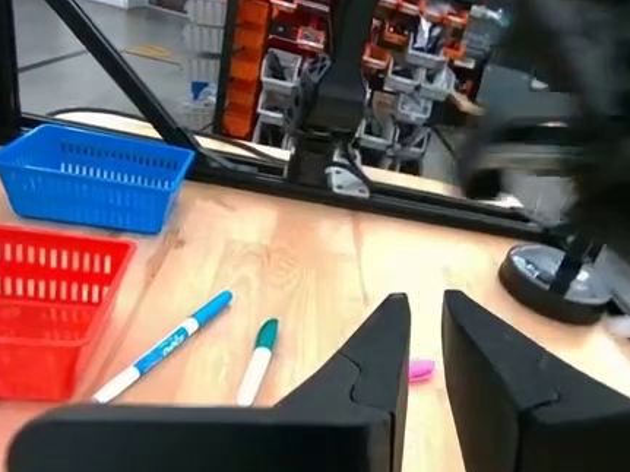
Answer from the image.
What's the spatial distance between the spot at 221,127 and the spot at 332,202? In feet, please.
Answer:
7.0 ft
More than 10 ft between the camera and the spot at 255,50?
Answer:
nope
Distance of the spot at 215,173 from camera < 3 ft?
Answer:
yep
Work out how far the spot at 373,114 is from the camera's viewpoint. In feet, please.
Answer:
7.4 ft
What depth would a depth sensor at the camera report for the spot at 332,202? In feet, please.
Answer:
2.1 ft
